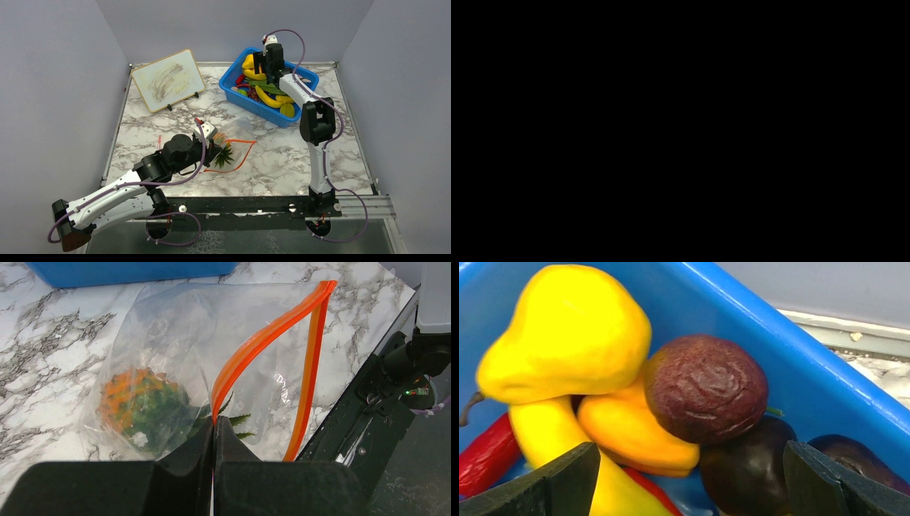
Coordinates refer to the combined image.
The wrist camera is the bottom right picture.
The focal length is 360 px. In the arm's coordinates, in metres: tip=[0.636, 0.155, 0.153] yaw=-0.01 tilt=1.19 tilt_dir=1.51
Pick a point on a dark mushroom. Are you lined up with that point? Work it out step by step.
Dark mushroom: pixel (747, 472)
Where the gripper would land if lowered vertically: (680, 469)
Error right in the picture ~ 0.035 m
Error up in the picture ~ -0.005 m
Picture right, in the arm's axes = (cos(yaw), sin(yaw)) = (cos(-0.01), sin(-0.01)) = (1.000, -0.010)
Picture up, in the arm's axes = (-sin(yaw), cos(yaw)) = (0.010, 1.000)
Move = error right * picture right + error up * picture up = 0.035 * (1.000, -0.010) + (-0.005) * (0.010, 1.000) = (0.035, -0.005) m
Target = tip + move = (0.636, 0.155) + (0.035, -0.005) = (0.671, 0.150) m
Length of the move = sqrt(0.035**2 + (-0.005)**2) = 0.035 m
Lined up (within 0.02 m)? 0.035 >= 0.02, so no
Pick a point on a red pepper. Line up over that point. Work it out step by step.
Red pepper: pixel (484, 456)
Where the gripper would land if lowered vertically: (680, 469)
Error right in the picture ~ -0.121 m
Error up in the picture ~ 0.009 m
Picture right, in the arm's axes = (cos(yaw), sin(yaw)) = (cos(-0.01), sin(-0.01)) = (1.000, -0.010)
Picture up, in the arm's axes = (-sin(yaw), cos(yaw)) = (0.010, 1.000)
Move = error right * picture right + error up * picture up = -0.121 * (1.000, -0.010) + 0.009 * (0.010, 1.000) = (-0.121, 0.010) m
Target = tip + move = (0.636, 0.155) + (-0.121, 0.010) = (0.515, 0.165) m
Length of the move = sqrt((-0.121)**2 + 0.010**2) = 0.121 m
Lined up before the move (within 0.02 m)? 0.121 >= 0.02, so no
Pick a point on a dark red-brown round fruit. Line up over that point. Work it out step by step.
Dark red-brown round fruit: pixel (705, 387)
Where the gripper would land if lowered vertically: (680, 469)
Error right in the picture ~ 0.007 m
Error up in the picture ~ 0.028 m
Picture right, in the arm's axes = (cos(yaw), sin(yaw)) = (cos(-0.01), sin(-0.01)) = (1.000, -0.010)
Picture up, in the arm's axes = (-sin(yaw), cos(yaw)) = (0.010, 1.000)
Move = error right * picture right + error up * picture up = 0.007 * (1.000, -0.010) + 0.028 * (0.010, 1.000) = (0.007, 0.028) m
Target = tip + move = (0.636, 0.155) + (0.007, 0.028) = (0.643, 0.183) m
Length of the move = sqrt(0.007**2 + 0.028**2) = 0.029 m
Lined up before the move (within 0.02 m)? 0.029 >= 0.02, so no
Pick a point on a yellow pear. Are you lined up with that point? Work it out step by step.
Yellow pear: pixel (566, 336)
Where the gripper would land if lowered vertically: (680, 469)
Error right in the picture ~ -0.058 m
Error up in the picture ~ 0.051 m
Picture right, in the arm's axes = (cos(yaw), sin(yaw)) = (cos(-0.01), sin(-0.01)) = (1.000, -0.010)
Picture up, in the arm's axes = (-sin(yaw), cos(yaw)) = (0.010, 1.000)
Move = error right * picture right + error up * picture up = -0.058 * (1.000, -0.010) + 0.051 * (0.010, 1.000) = (-0.057, 0.052) m
Target = tip + move = (0.636, 0.155) + (-0.057, 0.052) = (0.579, 0.207) m
Length of the move = sqrt((-0.057)**2 + 0.052**2) = 0.077 m
Lined up (within 0.02 m)? 0.077 >= 0.02, so no
